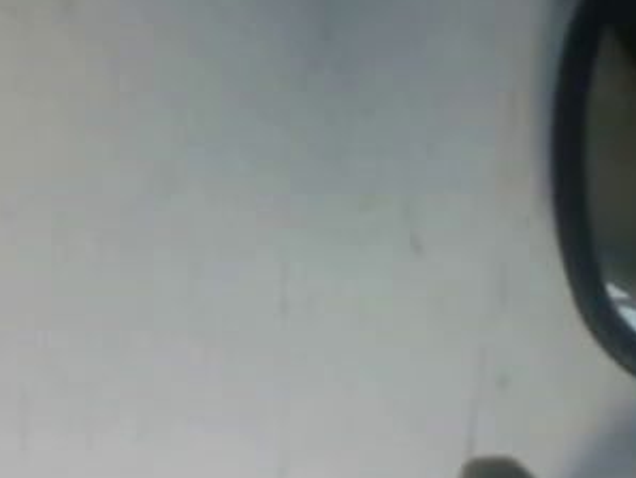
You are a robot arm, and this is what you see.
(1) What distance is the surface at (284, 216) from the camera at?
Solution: 0.170 metres
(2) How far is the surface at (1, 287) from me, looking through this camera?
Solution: 0.169 metres
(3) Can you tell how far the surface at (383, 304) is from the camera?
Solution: 0.173 metres
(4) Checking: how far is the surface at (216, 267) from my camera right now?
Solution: 0.171 metres
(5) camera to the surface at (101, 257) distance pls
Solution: 0.169 metres
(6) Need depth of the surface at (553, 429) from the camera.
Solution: 0.177 metres
